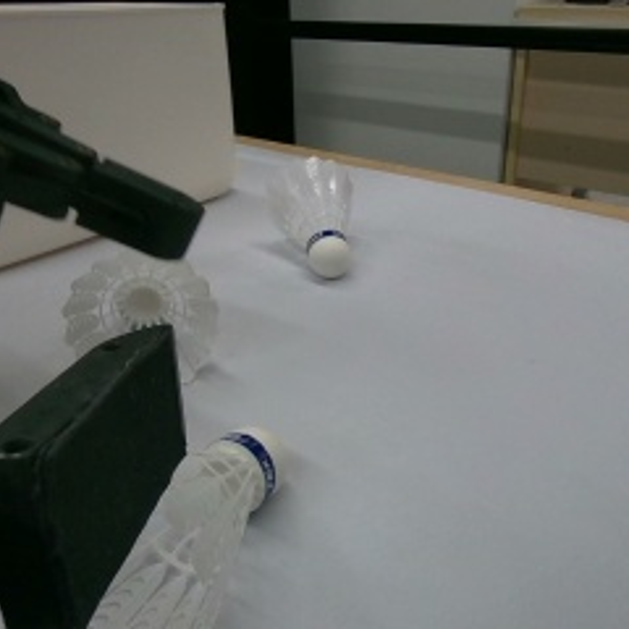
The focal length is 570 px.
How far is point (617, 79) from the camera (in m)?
1.321
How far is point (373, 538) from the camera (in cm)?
18.4
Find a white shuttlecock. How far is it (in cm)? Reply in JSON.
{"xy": [310, 190], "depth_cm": 36.1}
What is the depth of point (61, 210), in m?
0.197
